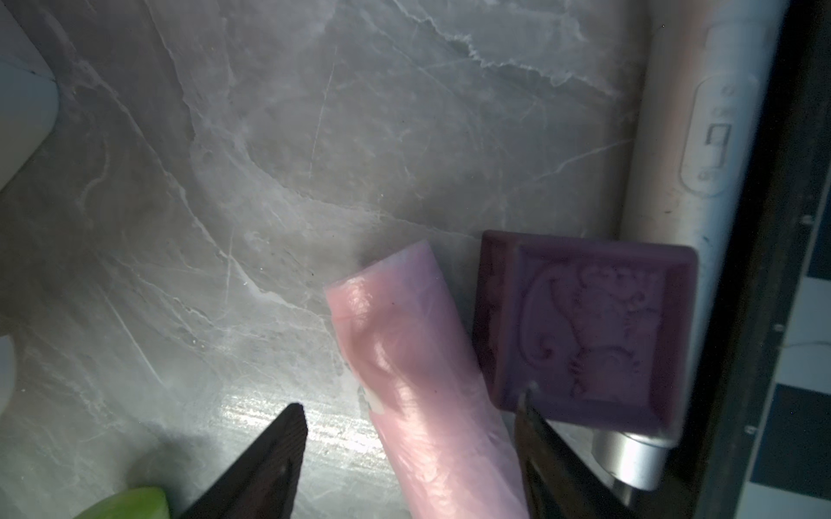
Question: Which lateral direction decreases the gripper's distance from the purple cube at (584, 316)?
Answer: right

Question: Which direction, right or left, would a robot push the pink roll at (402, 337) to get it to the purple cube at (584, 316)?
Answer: right

